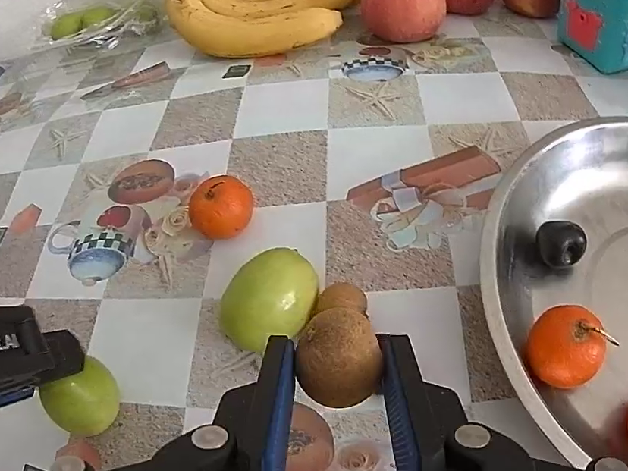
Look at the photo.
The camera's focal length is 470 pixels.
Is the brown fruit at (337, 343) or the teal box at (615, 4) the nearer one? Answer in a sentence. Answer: The brown fruit is nearer.
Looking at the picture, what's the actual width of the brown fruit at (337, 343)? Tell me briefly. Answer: About 0.021 m.
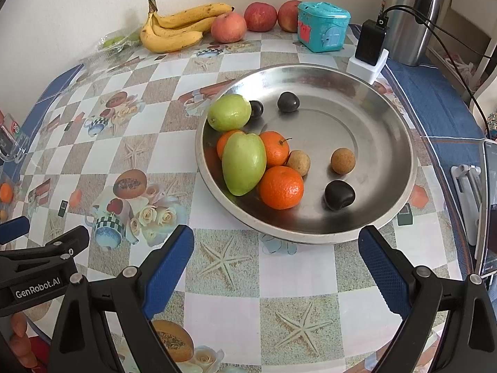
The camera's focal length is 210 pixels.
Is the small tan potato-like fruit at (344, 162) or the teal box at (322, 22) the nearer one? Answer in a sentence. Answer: The small tan potato-like fruit is nearer.
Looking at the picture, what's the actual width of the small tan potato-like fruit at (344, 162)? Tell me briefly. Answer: About 0.025 m.
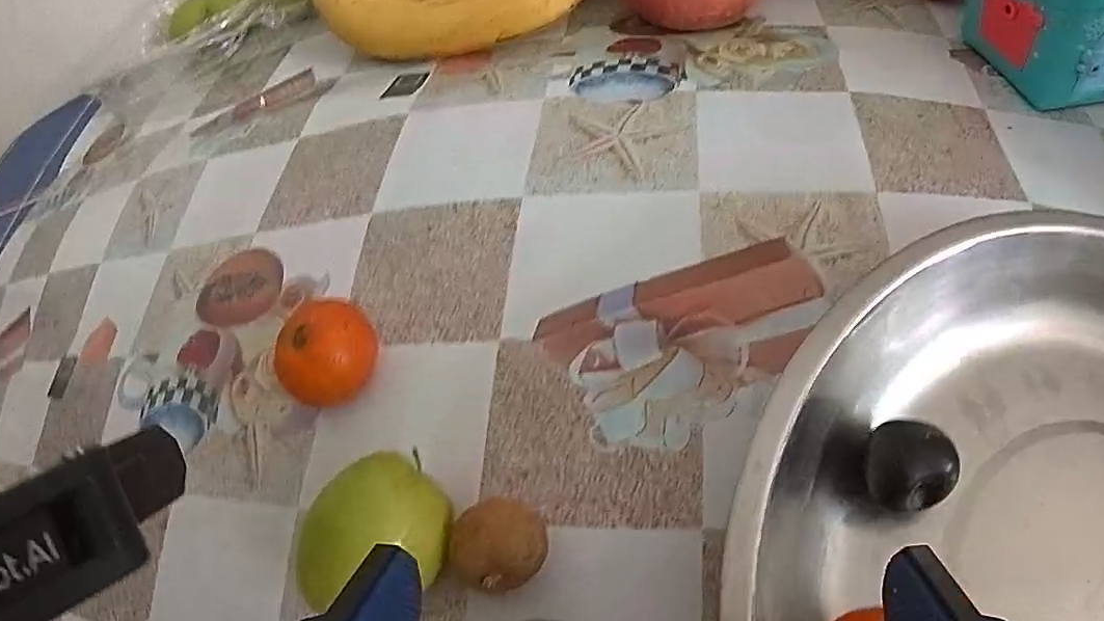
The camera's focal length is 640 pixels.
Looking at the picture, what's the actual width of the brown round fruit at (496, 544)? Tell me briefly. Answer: About 0.024 m.
